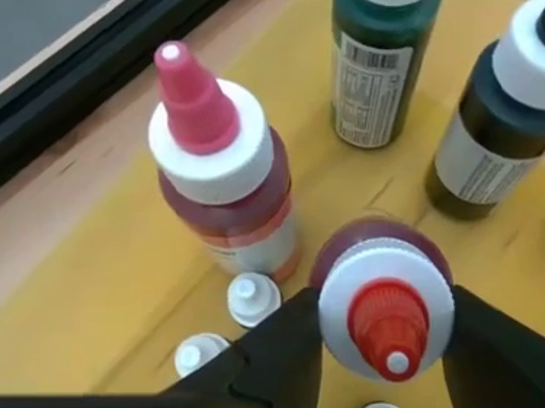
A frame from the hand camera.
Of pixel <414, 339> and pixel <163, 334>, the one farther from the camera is pixel <163, 334>.
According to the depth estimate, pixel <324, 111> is 0.219 m from the camera.
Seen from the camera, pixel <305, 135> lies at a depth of 0.215 m.
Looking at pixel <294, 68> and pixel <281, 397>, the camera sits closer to pixel <281, 397>.
